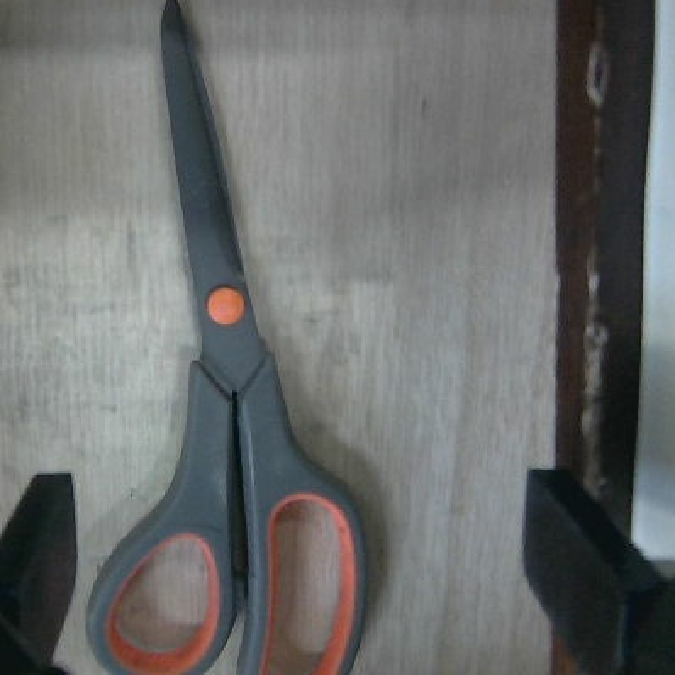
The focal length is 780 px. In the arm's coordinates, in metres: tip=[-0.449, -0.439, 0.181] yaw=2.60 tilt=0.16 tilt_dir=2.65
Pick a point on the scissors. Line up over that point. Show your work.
Scissors: pixel (243, 470)
Going straight down, the gripper lands at: (256, 477)
Gap right in the picture ~ -0.003 m
Gap up in the picture ~ 0.002 m
Picture right, in the arm's axes = (cos(yaw), sin(yaw)) = (cos(2.60), sin(2.60)) = (-0.857, 0.516)
Picture up, in the arm's axes = (-sin(yaw), cos(yaw)) = (-0.516, -0.857)
Move = gap right * picture right + gap up * picture up = -0.003 * (-0.857, 0.516) + 0.002 * (-0.516, -0.857) = (0.002, -0.003) m
New position = tip + move = (-0.449, -0.439) + (0.002, -0.003) = (-0.447, -0.442) m
Length of the move = sqrt(0.002**2 + (-0.003)**2) = 0.004 m
Lined up already (within 0.02 m)? 0.004 < 0.02, so yes
